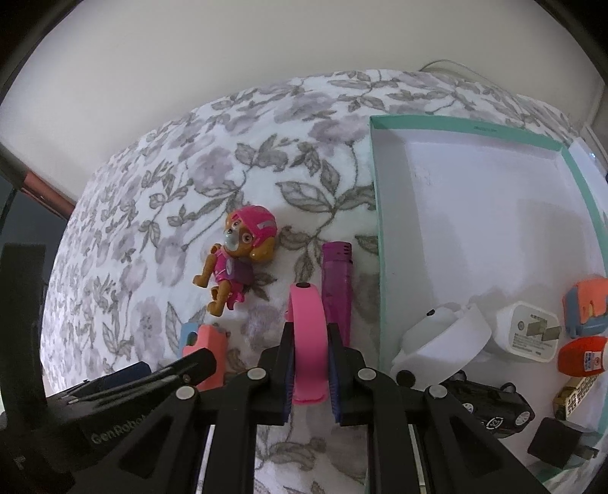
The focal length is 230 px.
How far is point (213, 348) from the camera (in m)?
0.148
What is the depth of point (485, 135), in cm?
14.5
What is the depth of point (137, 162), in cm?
34.6
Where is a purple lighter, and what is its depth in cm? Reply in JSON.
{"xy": [336, 288], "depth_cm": 14.6}
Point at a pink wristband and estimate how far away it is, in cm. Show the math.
Pixel: (306, 341)
Endpoints: (293, 344), (327, 341)
Size in pixels = √((327 - 293)² + (344 - 341)²) = 34 px
True size ≈ 1.5 cm
Distance from the camera = focal length × true size / size in pixels = 230 × 1.5 / 34 = 10.1 cm
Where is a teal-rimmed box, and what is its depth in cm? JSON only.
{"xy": [380, 228], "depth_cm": 13.7}
